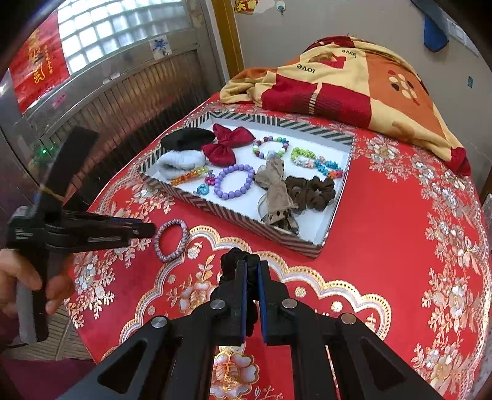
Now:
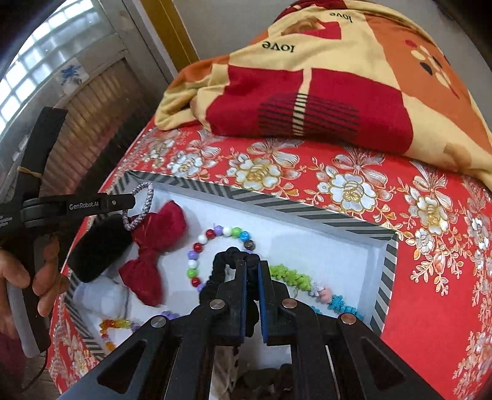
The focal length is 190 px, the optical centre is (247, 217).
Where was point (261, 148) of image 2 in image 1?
[291, 116]
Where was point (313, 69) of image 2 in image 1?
[322, 83]
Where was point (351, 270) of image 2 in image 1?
[335, 157]
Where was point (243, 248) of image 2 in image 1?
[282, 145]
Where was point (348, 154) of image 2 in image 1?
[336, 124]
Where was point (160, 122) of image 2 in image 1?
[224, 98]
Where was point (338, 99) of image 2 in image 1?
[333, 97]
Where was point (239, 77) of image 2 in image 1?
[281, 81]
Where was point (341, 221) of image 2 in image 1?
[328, 134]
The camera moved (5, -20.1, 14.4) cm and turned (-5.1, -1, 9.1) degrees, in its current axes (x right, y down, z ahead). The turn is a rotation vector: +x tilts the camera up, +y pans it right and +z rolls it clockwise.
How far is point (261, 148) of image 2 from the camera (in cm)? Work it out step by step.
In image 1: (291, 116)
Lens distortion: too large to triangulate
Depth ≈ 23.1 cm
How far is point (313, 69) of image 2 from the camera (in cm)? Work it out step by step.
In image 1: (322, 83)
Lens distortion: too large to triangulate
Depth ≈ 19.4 cm
